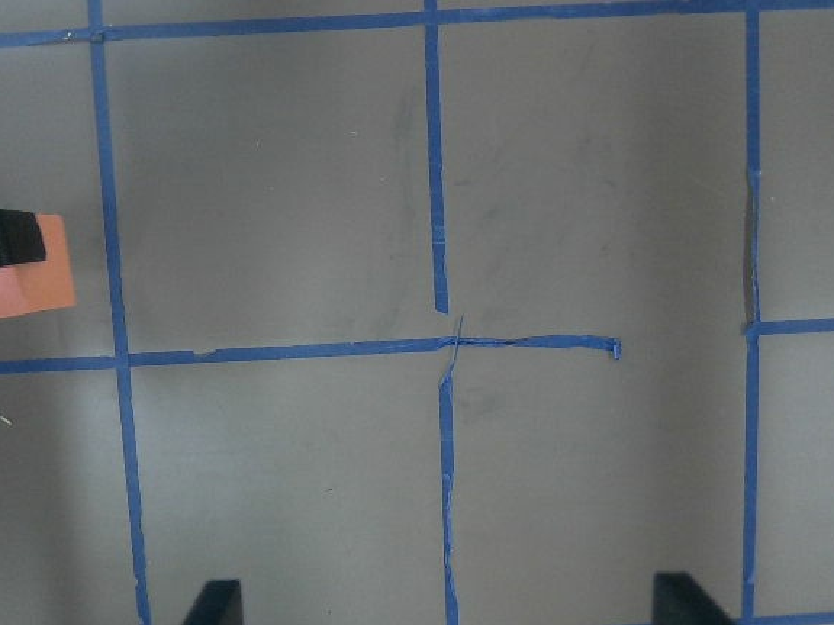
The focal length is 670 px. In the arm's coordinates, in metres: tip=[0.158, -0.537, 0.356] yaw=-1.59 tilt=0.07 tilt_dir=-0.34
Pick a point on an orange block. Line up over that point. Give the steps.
Orange block: at (23, 289)
Where the gripper would land: (403, 408)
Offset right in the image ≈ -0.231 m
Offset up in the image ≈ 0.091 m
Image right, in the arm's axes = (cos(yaw), sin(yaw)) = (cos(-1.59), sin(-1.59)) = (-0.019, -1.000)
Image up, in the arm's axes = (-sin(yaw), cos(yaw)) = (1.000, -0.019)
Move = offset right · image right + offset up · image up = -0.231 · (-0.019, -1.000) + 0.091 · (1.000, -0.019) = (0.095, 0.229) m
New position = tip + move = (0.158, -0.537) + (0.095, 0.229) = (0.253, -0.308) m
Length of the move = √(0.095² + 0.229²) = 0.248 m
Lined up already (within 0.02 m)? 0.248 ≥ 0.02, so no
